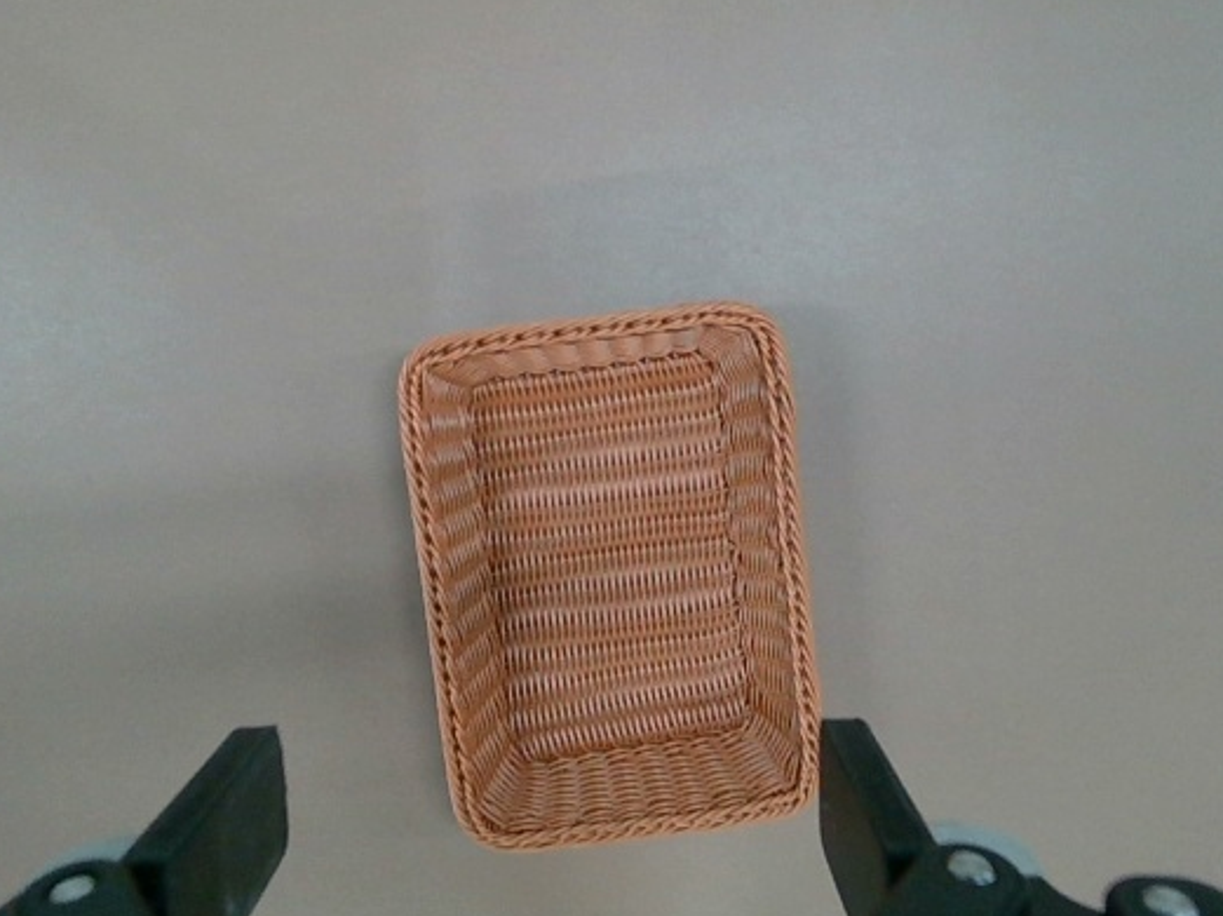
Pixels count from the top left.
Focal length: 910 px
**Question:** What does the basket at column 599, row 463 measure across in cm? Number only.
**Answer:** 24.3

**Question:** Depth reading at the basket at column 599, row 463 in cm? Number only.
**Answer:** 62.9

